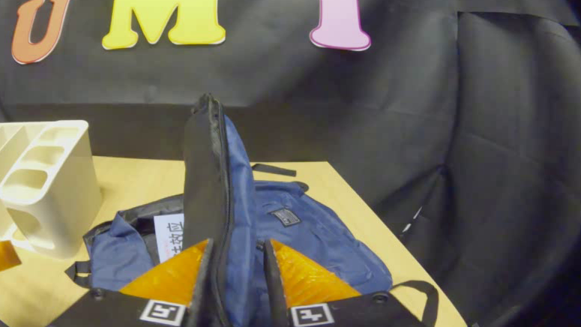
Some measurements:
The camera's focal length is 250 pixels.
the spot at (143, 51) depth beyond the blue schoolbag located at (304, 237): 14.7 centimetres
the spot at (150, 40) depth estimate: 48.9 centimetres
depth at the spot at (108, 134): 55.1 centimetres
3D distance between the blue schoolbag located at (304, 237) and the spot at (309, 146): 40.8 centimetres
